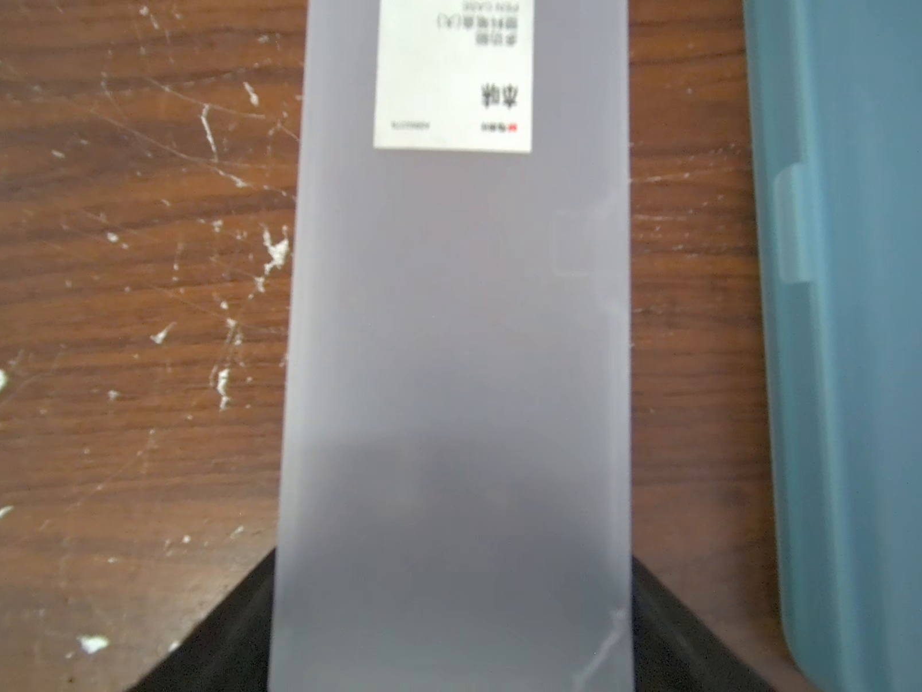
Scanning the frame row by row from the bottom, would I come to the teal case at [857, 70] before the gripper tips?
no
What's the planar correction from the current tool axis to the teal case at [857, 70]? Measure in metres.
right by 0.100 / up by 0.102
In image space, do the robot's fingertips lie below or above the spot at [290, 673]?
above
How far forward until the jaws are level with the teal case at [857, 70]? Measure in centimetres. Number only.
4.7
